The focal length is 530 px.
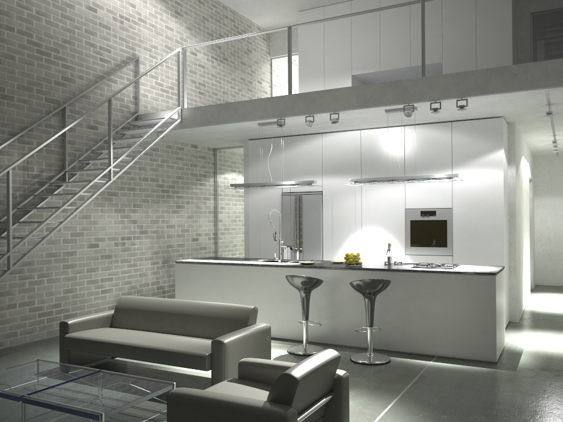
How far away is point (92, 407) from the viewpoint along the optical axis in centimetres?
374

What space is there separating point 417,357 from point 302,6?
312 inches

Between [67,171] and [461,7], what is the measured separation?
24.4ft

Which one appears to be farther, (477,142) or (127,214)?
(127,214)

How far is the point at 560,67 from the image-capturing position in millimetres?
5807

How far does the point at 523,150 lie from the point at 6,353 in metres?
8.59

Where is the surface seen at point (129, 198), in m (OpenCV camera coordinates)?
(-2.43, -0.21, 8.54)

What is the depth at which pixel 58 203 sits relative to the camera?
7357 millimetres

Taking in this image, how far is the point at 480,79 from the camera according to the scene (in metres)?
6.20

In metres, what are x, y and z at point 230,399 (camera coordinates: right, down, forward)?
(-0.29, 1.08, 3.05)

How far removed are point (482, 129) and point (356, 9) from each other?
450 cm

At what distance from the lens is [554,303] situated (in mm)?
9640

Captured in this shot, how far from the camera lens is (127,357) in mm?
5029

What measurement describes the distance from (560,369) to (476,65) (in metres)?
6.03

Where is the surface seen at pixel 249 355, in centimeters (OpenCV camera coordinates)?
(-29, 134, 491)

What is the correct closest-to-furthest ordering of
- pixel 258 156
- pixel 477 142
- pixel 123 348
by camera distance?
pixel 123 348, pixel 477 142, pixel 258 156

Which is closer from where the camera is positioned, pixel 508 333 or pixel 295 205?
pixel 508 333

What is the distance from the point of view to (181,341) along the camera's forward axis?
5.07 meters

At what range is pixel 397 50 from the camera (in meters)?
10.4

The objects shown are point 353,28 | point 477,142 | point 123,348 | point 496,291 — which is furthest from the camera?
point 353,28

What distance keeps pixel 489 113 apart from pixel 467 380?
150 inches

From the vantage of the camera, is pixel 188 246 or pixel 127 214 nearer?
pixel 127 214

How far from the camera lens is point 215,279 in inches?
294
